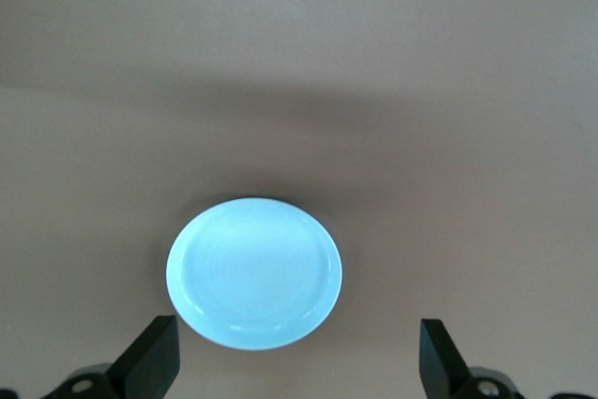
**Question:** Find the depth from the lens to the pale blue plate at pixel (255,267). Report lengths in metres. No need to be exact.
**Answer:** 0.45 metres

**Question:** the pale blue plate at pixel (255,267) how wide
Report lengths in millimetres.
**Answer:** 186 millimetres

